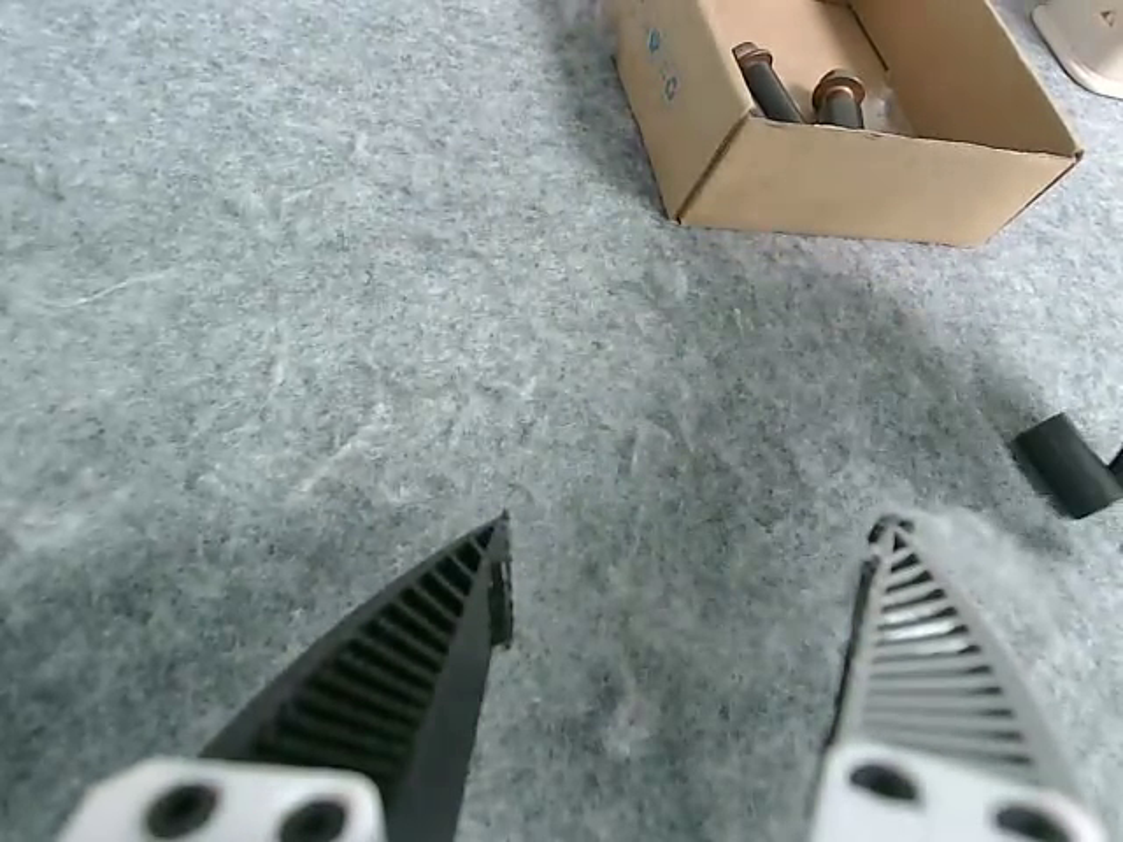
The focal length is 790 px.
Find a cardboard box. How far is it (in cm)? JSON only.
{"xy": [843, 176], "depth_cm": 26.7}
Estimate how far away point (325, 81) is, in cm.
25.3
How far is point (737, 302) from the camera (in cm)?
26.6
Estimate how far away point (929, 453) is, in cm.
26.2
